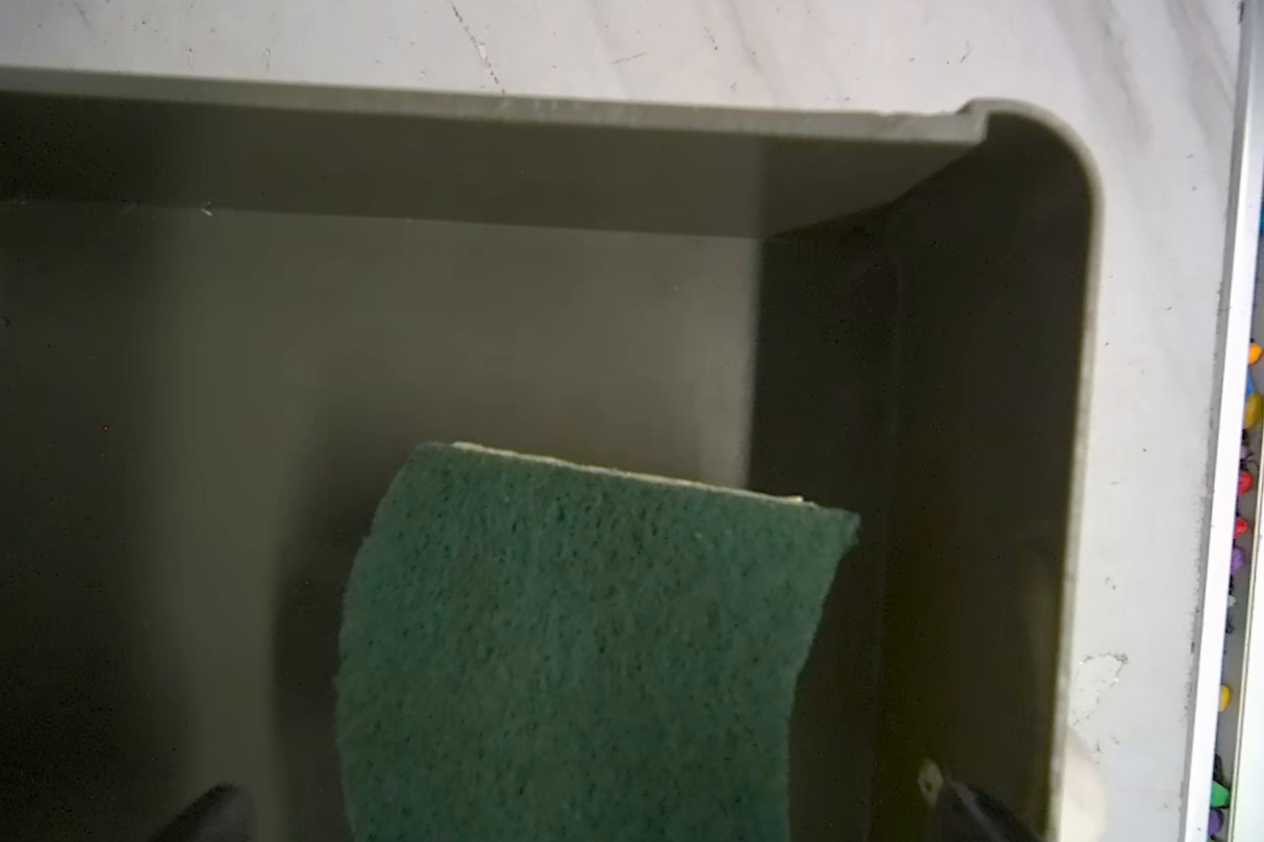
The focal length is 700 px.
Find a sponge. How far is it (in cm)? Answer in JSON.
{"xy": [579, 623], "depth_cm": 10.0}
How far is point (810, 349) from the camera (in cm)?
14.2
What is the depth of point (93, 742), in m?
0.141
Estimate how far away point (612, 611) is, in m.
0.100
